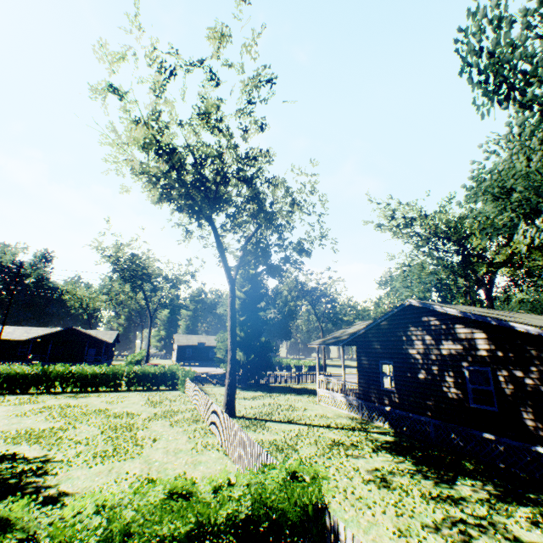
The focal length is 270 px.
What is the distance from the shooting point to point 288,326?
76688 millimetres

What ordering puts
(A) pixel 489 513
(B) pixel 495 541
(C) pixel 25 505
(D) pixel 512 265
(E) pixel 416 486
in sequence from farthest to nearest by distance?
1. (D) pixel 512 265
2. (E) pixel 416 486
3. (A) pixel 489 513
4. (B) pixel 495 541
5. (C) pixel 25 505

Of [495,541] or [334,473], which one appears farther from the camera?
[334,473]

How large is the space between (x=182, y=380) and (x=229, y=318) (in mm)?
10549

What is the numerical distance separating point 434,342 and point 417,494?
23.0ft

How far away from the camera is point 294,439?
12.6 metres

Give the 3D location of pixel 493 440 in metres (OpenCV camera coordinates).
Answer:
(8.62, 6.58, 10.55)

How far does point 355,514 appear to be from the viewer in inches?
275

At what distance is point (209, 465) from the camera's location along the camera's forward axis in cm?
966

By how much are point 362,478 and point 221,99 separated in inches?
750

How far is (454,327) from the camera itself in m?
12.4

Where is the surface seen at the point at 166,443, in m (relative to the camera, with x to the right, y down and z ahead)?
(-4.53, 7.42, 11.73)

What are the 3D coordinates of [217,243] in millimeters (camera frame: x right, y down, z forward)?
(-3873, -2043, 19516)

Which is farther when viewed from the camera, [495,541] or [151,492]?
[495,541]

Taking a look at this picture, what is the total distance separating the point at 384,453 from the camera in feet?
36.8

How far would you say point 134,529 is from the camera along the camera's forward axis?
369cm

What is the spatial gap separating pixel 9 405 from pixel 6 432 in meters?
7.26

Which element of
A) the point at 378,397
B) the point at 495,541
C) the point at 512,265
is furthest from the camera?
the point at 512,265

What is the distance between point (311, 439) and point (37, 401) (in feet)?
63.4

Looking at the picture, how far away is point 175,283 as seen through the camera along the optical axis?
47.5m

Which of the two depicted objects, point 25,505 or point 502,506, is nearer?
point 25,505

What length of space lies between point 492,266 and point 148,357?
1846 inches

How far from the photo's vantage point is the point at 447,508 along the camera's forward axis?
727 cm
